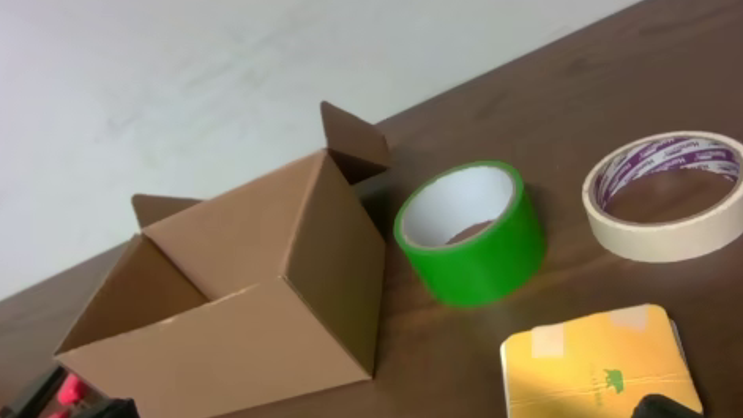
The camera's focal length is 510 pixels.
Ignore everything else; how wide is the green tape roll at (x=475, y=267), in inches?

Approximately 3.2 in

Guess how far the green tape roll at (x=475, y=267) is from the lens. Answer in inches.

Approximately 12.0 in

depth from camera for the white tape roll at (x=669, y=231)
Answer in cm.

Approximately 26.8 cm

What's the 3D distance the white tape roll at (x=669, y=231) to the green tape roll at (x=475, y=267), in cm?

Approximately 10.5 cm

